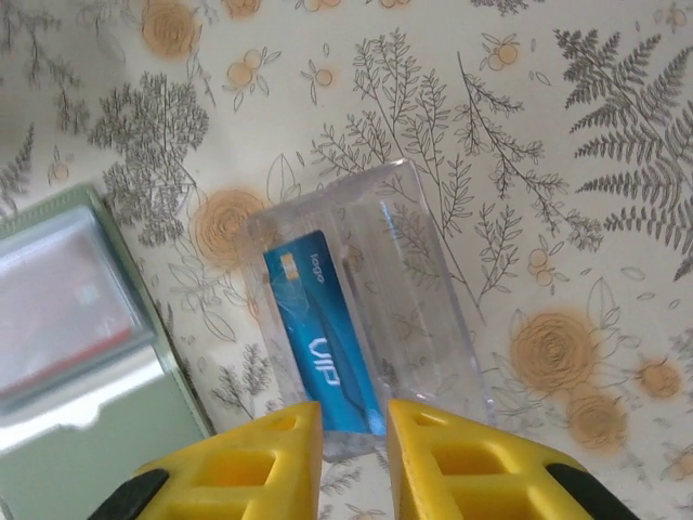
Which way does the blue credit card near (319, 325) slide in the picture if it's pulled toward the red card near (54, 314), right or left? left
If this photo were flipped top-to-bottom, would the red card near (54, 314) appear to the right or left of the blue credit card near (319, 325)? left
